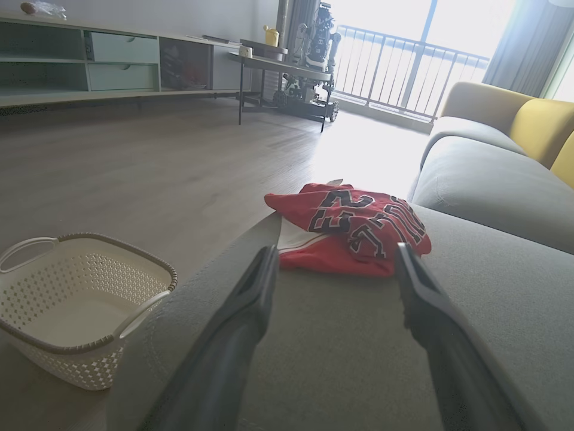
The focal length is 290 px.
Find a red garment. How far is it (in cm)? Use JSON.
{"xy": [356, 222], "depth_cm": 32.8}
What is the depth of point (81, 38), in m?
1.223
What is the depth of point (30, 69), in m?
1.262
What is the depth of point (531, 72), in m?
2.587
